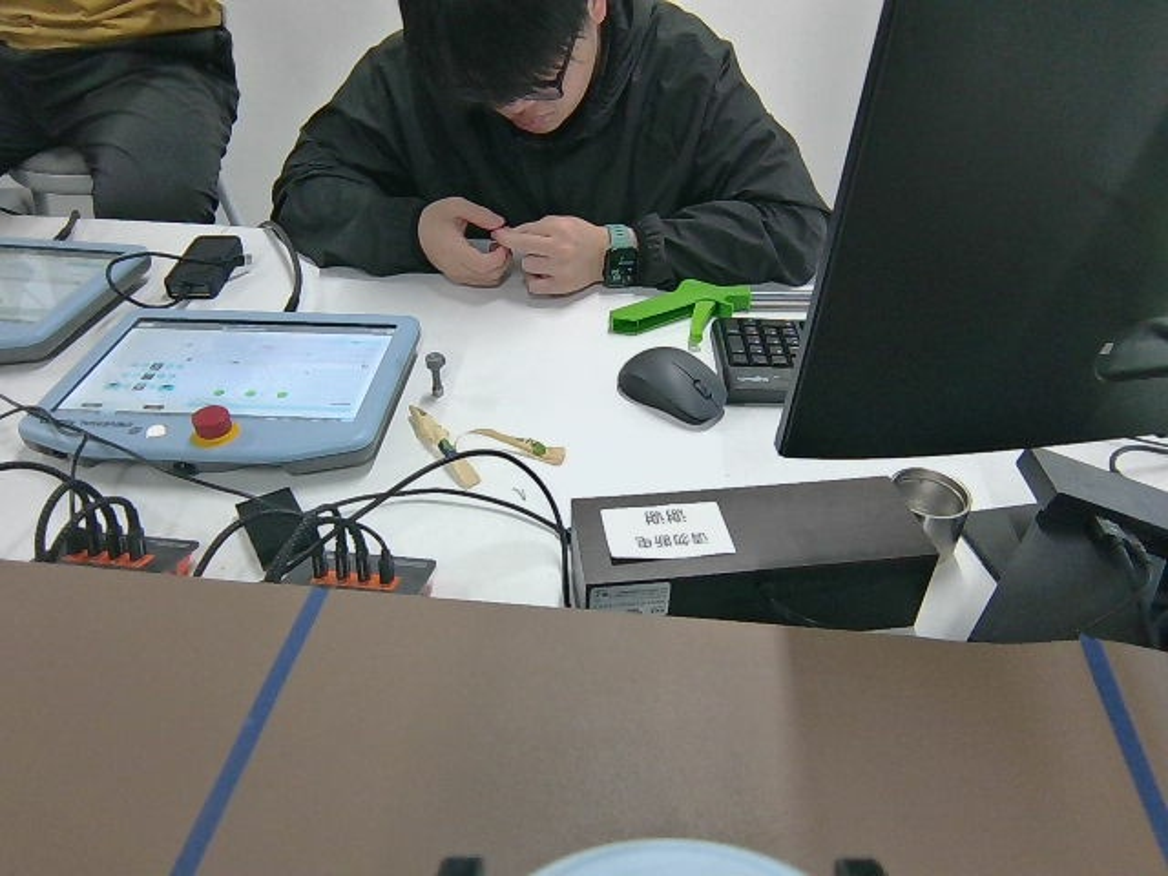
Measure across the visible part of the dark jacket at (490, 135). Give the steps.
Actual span ≈ 61.5 cm
Edges: (305, 126), (799, 151)
Span in the image = √((799 − 305)² + (151 − 126)²) = 495 px
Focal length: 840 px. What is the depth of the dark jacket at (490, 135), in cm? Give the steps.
Distance = focal length × actual span / span in the image = 840 × 61.5 / 495 = 104.4 cm
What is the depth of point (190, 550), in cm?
59.7
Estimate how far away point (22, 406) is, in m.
0.723
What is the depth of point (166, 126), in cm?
123.7
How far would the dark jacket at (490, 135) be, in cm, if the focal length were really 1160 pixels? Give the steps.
Distance = focal length × actual span / span in the image = 1160 × 61.5 / 495 = 144.1 cm
